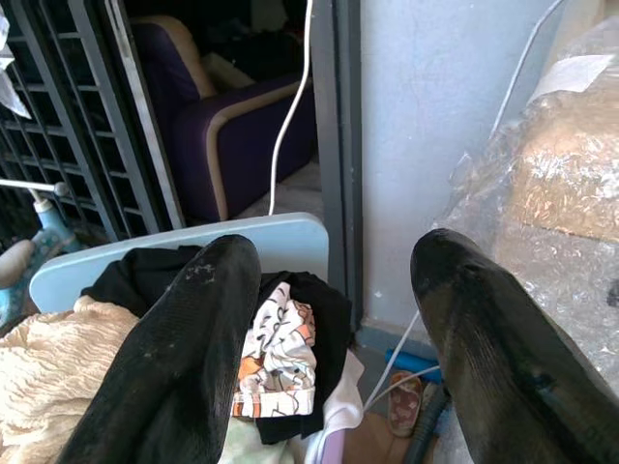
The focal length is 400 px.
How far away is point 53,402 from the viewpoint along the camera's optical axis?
0.296 meters

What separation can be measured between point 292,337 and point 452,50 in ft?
1.999

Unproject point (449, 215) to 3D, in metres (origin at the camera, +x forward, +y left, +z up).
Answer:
(0.279, -0.097, 0.012)

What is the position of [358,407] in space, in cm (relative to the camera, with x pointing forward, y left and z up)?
(34.2, -3.9, -15.5)

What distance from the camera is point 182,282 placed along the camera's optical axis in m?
0.072

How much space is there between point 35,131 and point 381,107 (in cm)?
117.9

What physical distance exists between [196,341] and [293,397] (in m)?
0.278

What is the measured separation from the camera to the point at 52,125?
125.5cm

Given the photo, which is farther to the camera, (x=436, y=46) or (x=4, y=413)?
(x=436, y=46)

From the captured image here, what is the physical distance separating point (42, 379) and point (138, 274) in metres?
0.144

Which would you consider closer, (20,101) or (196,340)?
(196,340)

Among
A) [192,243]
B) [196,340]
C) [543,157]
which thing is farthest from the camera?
[192,243]

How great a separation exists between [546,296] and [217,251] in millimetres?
210

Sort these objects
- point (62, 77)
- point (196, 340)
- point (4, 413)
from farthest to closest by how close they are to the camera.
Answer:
point (62, 77) → point (4, 413) → point (196, 340)

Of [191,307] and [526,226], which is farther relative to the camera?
[526,226]

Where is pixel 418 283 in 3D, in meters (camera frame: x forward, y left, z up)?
(0.102, -0.027, -0.014)

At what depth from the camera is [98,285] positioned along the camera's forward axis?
41.9 cm

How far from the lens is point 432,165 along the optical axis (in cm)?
81.3

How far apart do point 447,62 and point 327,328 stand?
0.573 m

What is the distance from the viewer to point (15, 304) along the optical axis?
44.60 inches

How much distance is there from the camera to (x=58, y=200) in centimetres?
137.3

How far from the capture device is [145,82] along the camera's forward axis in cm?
122.2

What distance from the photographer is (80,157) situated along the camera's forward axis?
4.002 ft
